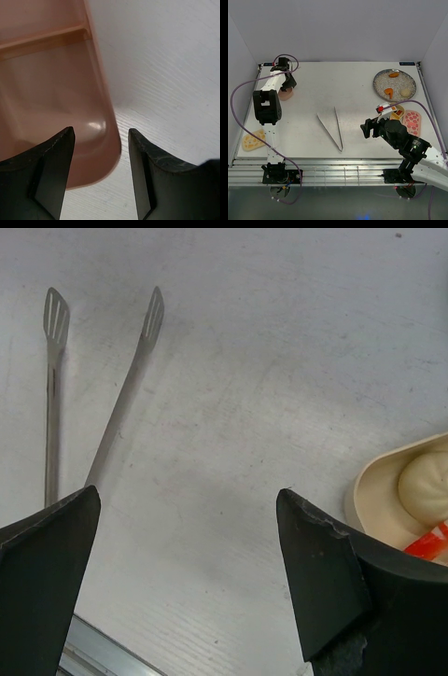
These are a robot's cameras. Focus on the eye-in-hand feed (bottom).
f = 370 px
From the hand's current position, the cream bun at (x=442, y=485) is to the right.
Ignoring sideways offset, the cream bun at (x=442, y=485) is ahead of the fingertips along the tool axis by 7.1cm.
